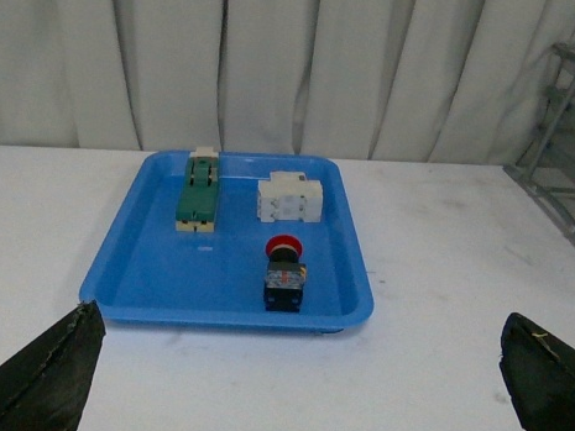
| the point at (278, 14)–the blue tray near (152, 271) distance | 35.0 cm |
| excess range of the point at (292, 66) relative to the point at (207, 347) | 22.1 cm |
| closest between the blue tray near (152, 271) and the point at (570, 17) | the blue tray near (152, 271) |
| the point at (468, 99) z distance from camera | 68.5 cm |
